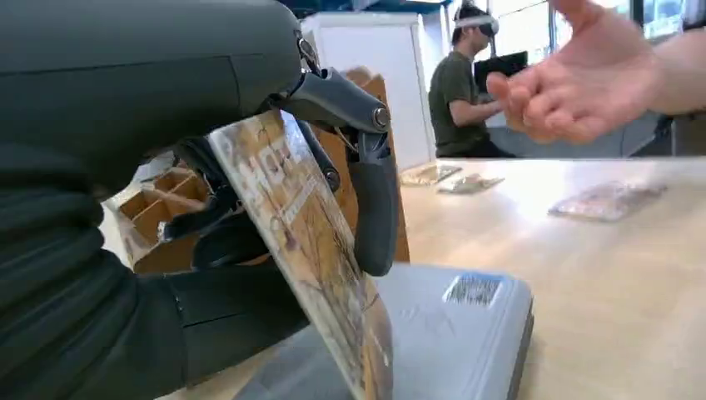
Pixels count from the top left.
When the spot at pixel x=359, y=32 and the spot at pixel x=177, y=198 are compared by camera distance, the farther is the spot at pixel x=359, y=32.
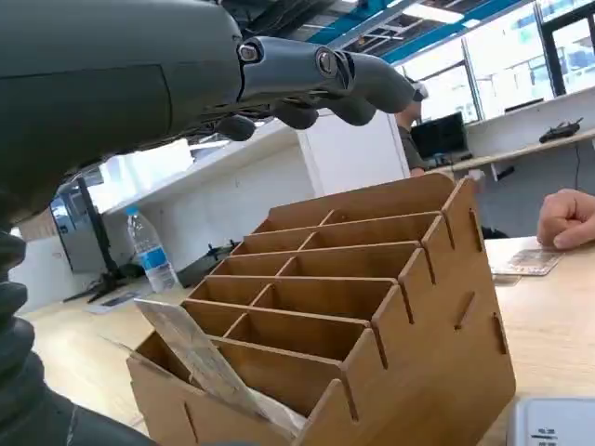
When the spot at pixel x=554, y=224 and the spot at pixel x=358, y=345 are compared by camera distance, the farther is the spot at pixel x=554, y=224.
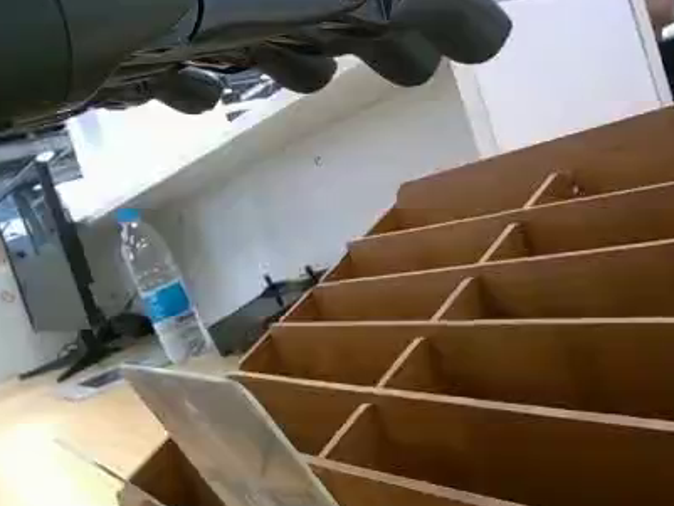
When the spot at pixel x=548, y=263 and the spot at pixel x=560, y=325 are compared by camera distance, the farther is the spot at pixel x=548, y=263.
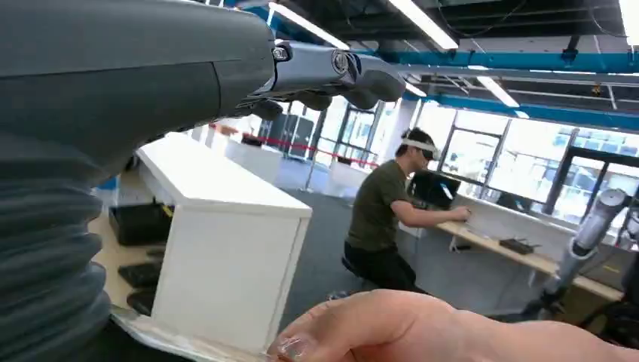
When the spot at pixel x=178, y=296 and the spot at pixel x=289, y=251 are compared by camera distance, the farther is the spot at pixel x=289, y=251.
